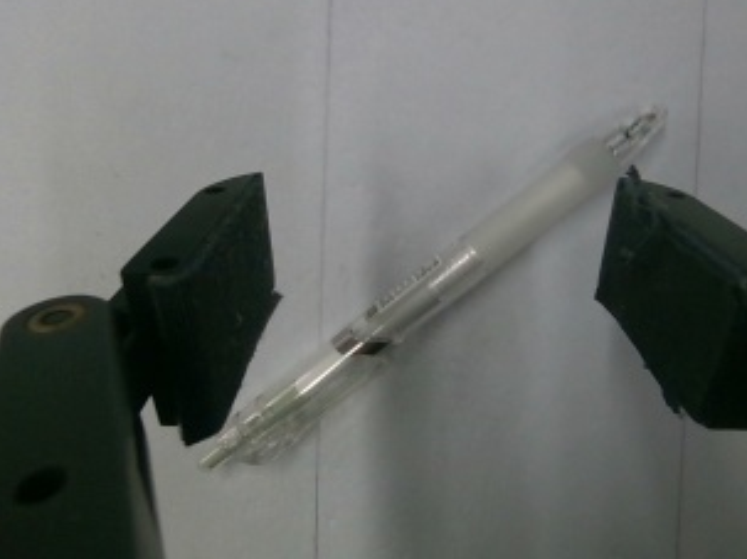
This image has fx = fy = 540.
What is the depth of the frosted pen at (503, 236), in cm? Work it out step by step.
Physical size ≈ 14.7 cm
Opposite edges: (223, 461), (662, 110)
Size in pixels = sqrt((662 - 223)^2 + (461 - 110)^2) = 562 px
Depth = focal length * physical size / size in pixels = 540 * 14.7 / 562 = 14.1 cm
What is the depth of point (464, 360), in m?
0.14
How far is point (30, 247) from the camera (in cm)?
16.1
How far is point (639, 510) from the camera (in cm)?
13.4
